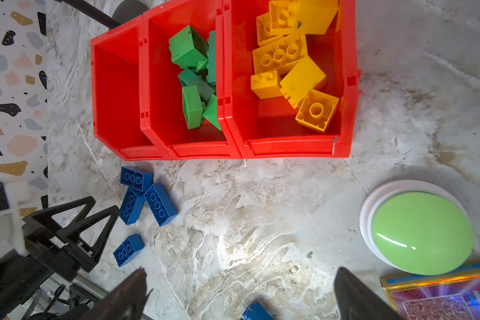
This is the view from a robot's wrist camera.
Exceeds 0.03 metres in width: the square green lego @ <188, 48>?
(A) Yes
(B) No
A
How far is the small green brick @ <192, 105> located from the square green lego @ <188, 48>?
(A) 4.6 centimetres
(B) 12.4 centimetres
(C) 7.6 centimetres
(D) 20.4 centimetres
C
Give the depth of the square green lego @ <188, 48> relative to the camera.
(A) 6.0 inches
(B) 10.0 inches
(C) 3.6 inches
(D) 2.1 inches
B
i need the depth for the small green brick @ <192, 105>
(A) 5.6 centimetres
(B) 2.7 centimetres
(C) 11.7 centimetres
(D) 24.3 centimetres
D
